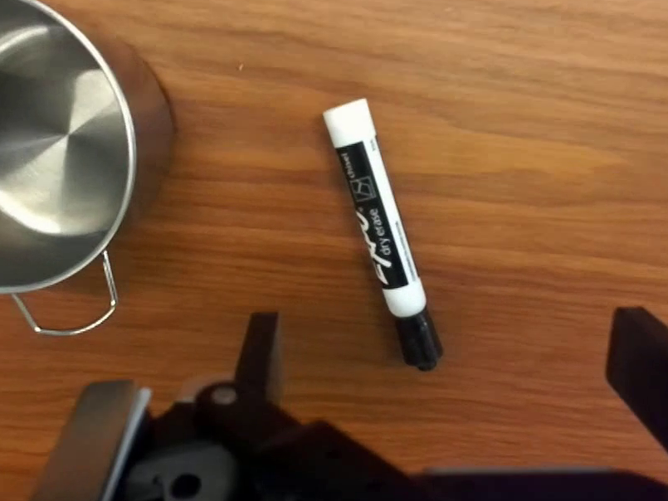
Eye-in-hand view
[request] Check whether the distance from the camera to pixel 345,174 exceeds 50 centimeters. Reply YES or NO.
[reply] NO
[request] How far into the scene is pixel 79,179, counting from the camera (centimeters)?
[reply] About 26.7 centimeters
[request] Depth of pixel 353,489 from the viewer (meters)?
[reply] About 0.085 meters
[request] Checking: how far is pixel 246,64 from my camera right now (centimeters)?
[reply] About 26.0 centimeters
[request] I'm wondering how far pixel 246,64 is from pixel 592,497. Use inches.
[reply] About 8.6 inches
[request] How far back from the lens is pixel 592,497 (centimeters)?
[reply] About 9.2 centimeters
